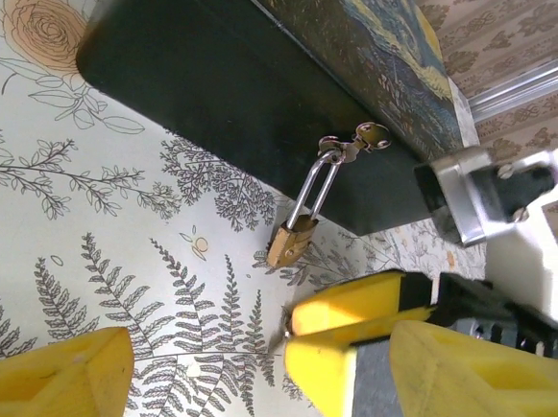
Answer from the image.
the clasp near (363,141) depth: 18.4 cm
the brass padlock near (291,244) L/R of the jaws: right
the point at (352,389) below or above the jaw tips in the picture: below
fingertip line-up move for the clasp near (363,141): 5.2 cm right; 2.0 cm up
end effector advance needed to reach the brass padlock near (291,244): 10.6 cm
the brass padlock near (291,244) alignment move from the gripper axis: 1.8 cm right; 3.7 cm down
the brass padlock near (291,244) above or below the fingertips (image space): above
